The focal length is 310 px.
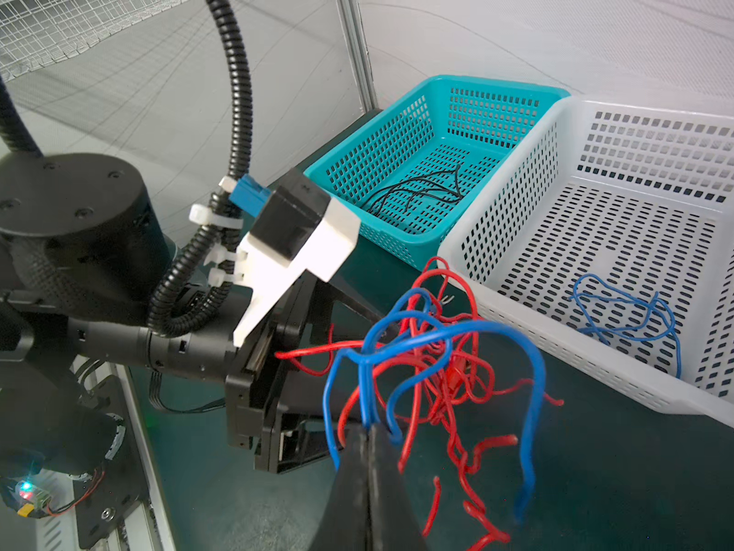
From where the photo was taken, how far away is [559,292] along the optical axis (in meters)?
0.366

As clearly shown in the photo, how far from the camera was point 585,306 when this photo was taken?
35.2cm

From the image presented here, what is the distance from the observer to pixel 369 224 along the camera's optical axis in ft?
1.236

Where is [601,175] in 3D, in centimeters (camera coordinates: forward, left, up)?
(44.1, -33.9, 13.7)

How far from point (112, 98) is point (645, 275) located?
0.793 m

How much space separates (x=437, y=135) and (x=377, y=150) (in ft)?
0.510

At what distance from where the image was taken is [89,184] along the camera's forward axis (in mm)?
139

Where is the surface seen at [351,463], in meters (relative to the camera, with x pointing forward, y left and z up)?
(0.076, 0.004, -0.043)

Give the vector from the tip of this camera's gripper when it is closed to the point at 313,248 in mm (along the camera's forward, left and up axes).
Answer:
(45, 24, 59)

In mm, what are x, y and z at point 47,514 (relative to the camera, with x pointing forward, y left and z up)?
(354, 357, -248)

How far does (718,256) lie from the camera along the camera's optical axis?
34.3 centimetres

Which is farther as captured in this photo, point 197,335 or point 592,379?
point 592,379

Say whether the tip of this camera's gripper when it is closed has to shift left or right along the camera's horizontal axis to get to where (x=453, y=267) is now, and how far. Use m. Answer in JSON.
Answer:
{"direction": "right", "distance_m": 0.090}

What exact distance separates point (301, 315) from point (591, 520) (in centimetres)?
28.1

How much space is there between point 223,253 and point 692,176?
536mm

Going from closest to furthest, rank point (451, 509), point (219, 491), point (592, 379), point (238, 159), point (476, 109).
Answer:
point (238, 159), point (451, 509), point (592, 379), point (219, 491), point (476, 109)

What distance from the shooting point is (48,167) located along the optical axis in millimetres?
142

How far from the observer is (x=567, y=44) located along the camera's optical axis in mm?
433

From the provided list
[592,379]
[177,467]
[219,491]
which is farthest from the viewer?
[177,467]

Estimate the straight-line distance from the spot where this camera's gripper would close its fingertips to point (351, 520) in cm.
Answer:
3.4

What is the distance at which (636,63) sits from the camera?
1.284 ft

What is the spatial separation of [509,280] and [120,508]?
1.673 ft

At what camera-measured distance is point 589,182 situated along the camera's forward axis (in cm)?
45.2

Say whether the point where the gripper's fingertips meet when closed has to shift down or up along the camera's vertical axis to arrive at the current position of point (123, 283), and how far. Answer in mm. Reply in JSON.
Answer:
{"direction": "up", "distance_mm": 44}

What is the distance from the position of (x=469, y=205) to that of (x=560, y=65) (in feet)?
0.999

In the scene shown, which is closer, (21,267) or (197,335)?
(21,267)

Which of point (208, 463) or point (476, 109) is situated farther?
point (476, 109)
